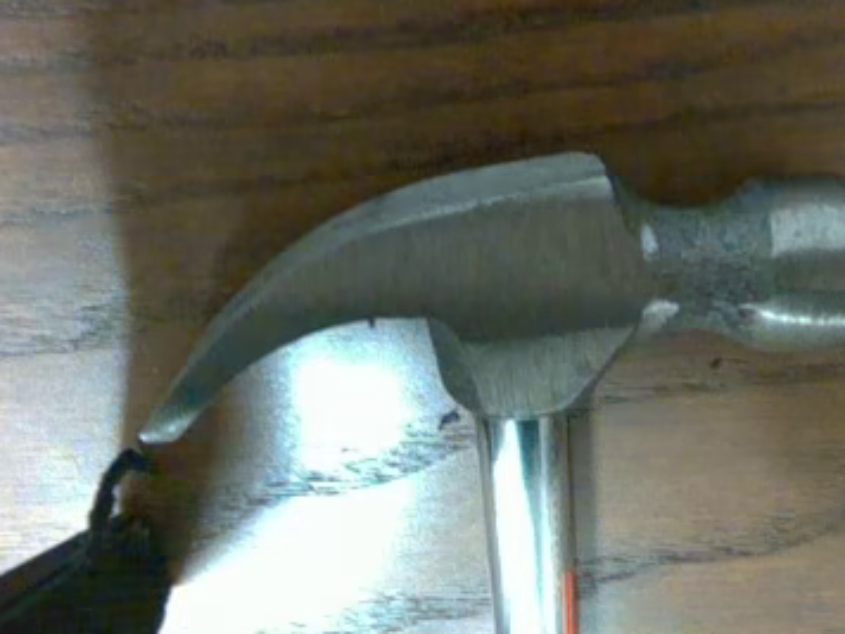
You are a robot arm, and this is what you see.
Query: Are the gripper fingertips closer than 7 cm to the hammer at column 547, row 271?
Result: Yes.
